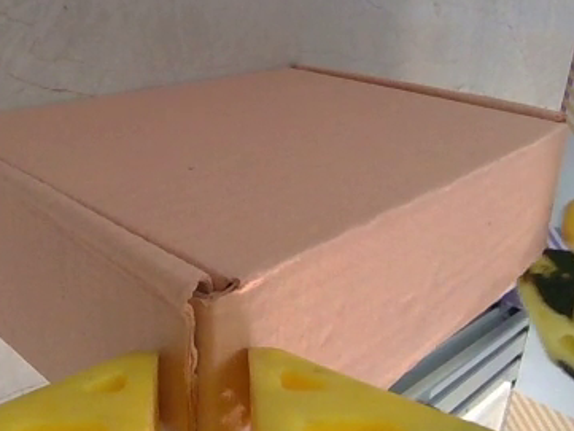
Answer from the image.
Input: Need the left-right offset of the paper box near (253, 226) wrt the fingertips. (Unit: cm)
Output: right 0.9
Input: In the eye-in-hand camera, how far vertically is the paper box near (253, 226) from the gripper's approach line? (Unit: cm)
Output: up 1.5
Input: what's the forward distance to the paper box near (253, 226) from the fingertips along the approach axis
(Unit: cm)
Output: 1.9
